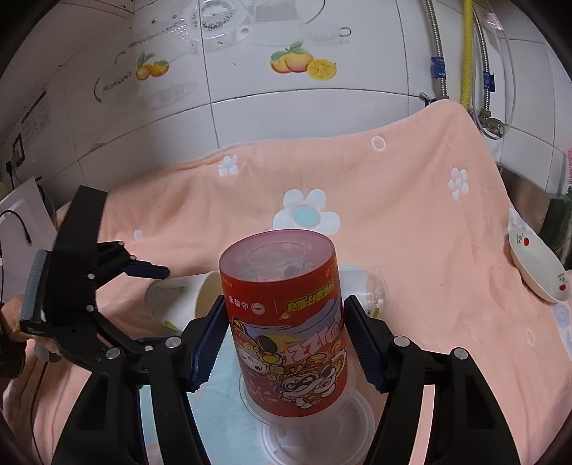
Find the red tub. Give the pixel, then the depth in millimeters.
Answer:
(286,322), 86 millimeters

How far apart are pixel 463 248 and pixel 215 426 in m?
0.360

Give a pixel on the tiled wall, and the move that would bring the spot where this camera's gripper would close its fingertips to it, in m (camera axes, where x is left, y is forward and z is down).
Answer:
(249,117), offset (0.055, 0.164, -0.228)

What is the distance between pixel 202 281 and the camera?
0.194m

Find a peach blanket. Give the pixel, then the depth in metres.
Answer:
[410,200], 0.279 metres

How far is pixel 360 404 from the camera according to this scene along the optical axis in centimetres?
12.9

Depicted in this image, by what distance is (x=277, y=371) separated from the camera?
0.093m

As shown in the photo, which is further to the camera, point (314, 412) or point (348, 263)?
point (348, 263)

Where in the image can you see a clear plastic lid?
(314, 440)

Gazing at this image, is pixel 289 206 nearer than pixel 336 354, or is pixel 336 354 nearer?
pixel 336 354

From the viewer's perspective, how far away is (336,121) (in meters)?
0.299

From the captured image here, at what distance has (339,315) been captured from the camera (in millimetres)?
101

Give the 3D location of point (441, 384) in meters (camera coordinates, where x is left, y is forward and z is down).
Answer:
(-0.062, 0.056, 0.056)

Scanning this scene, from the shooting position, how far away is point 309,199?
327 mm

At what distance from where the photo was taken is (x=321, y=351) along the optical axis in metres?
0.094

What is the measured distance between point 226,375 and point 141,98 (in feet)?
1.360

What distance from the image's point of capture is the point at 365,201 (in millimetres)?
308

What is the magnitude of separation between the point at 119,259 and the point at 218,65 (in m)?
0.298

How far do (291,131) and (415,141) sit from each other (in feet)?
0.635

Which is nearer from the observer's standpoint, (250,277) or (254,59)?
(250,277)

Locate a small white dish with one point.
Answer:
(536,264)

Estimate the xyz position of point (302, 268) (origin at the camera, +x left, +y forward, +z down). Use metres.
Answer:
(-0.007, 0.088, 0.010)
